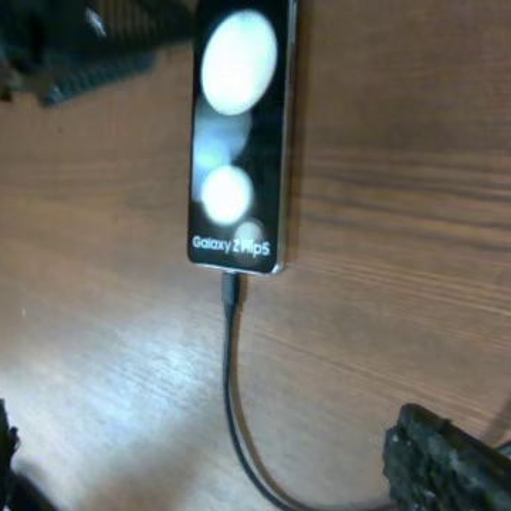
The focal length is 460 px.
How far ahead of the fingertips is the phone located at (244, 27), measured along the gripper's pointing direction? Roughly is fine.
approximately 22cm
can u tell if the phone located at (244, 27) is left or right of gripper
right
